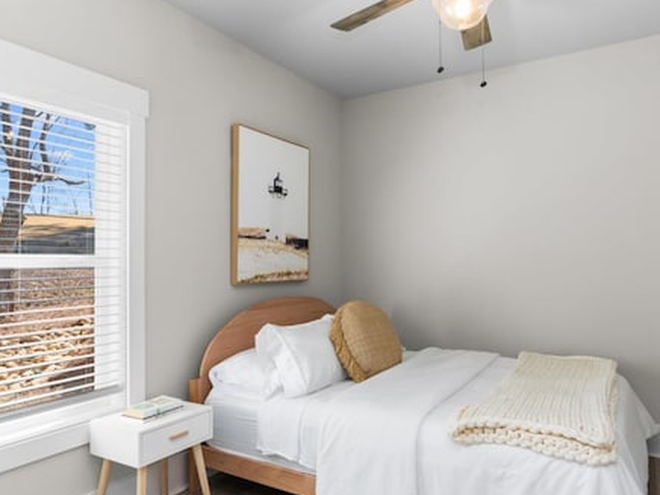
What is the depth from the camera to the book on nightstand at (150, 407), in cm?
230.3
